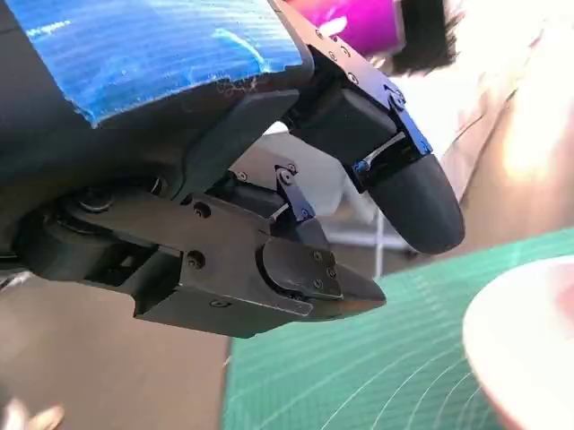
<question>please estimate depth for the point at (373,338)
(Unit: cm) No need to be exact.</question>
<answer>The point at (373,338) sits about 41 cm away.</answer>
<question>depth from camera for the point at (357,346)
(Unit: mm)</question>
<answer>That's 403 mm.</answer>
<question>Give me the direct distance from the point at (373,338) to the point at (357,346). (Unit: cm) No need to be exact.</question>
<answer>It's about 2 cm.</answer>
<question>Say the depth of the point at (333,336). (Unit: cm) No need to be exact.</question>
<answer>I'd estimate 42 cm.</answer>
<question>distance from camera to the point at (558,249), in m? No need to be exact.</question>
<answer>The point at (558,249) sits about 0.45 m away.</answer>
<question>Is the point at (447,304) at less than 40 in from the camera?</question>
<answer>yep</answer>
